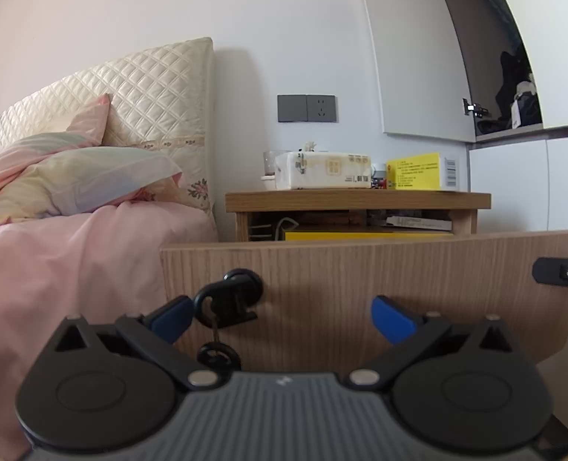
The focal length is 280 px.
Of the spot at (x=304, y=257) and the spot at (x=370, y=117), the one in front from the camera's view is the spot at (x=304, y=257).
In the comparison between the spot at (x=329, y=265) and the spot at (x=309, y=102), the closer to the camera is the spot at (x=329, y=265).
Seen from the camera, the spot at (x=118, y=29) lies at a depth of 0.671m.
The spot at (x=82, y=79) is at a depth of 0.604m.
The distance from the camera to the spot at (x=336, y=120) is 0.751m.
